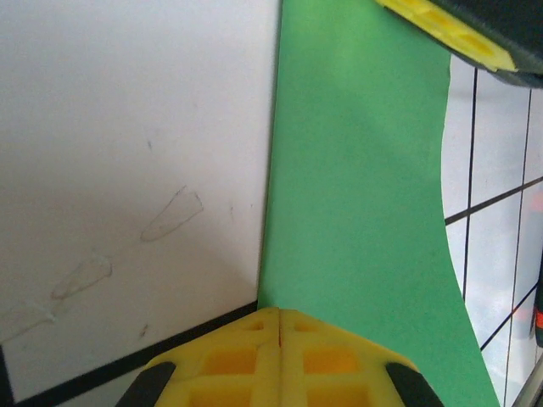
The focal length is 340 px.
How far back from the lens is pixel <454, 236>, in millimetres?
172 millimetres
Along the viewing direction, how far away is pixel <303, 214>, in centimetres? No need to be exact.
10 centimetres
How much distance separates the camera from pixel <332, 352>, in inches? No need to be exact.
3 inches
